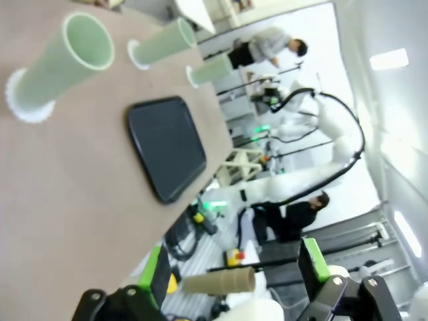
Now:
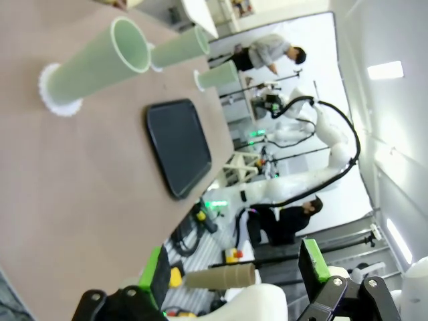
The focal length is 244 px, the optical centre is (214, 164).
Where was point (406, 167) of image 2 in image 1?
[414, 158]
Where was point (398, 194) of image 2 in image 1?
[406, 186]
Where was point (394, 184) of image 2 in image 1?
[402, 176]
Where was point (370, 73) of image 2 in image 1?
[372, 64]
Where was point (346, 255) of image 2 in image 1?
[353, 250]
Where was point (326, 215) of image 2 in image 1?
[333, 209]
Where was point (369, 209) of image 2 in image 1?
[377, 202]
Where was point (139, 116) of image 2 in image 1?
[120, 117]
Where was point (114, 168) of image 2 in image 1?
[91, 174]
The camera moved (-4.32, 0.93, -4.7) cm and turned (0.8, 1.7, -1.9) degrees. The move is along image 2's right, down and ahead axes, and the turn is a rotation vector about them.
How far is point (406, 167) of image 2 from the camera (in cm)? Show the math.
Match in image 1: (414, 158)
Lens distortion: too large to triangulate
Depth by eye: about 285.5 cm
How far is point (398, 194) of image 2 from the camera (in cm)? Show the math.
Match in image 1: (406, 186)
Lens distortion: too large to triangulate
Depth by eye: about 325.2 cm
